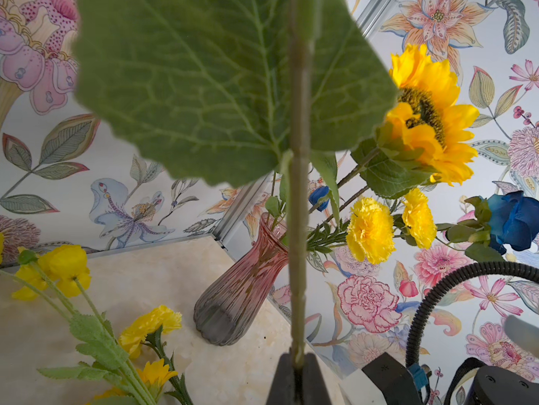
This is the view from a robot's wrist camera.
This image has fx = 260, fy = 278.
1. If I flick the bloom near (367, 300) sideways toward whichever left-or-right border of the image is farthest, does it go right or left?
left
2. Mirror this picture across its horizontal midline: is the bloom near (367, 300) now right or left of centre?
right
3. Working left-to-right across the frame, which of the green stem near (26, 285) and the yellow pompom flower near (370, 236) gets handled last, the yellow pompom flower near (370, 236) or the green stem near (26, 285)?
the yellow pompom flower
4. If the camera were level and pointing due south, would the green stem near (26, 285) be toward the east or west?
east
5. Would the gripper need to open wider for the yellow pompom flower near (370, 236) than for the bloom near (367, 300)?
no
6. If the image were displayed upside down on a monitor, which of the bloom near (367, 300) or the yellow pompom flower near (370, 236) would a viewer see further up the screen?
the bloom
